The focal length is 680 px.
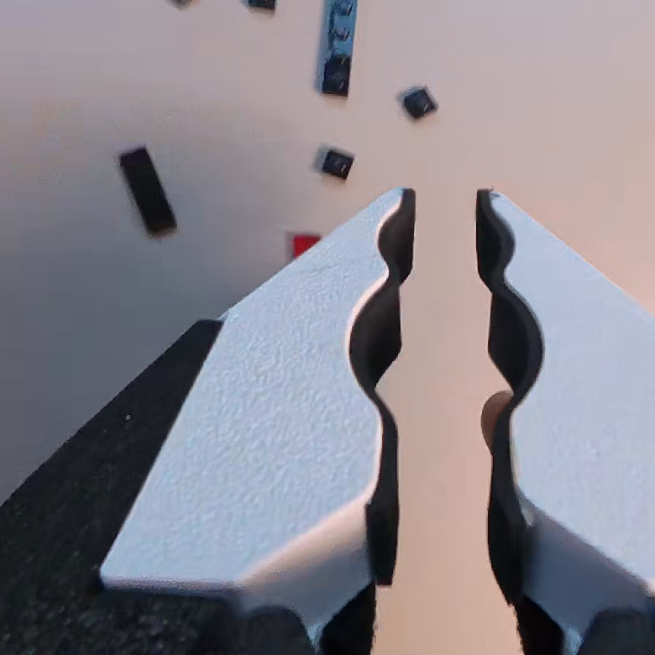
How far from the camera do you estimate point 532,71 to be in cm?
20.2

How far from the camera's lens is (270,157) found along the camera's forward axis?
20.6 centimetres

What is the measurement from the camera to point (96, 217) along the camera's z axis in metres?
0.21

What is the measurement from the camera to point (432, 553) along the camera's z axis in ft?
0.66

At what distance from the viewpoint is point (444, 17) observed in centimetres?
20.3

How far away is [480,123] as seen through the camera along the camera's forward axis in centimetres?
20.3
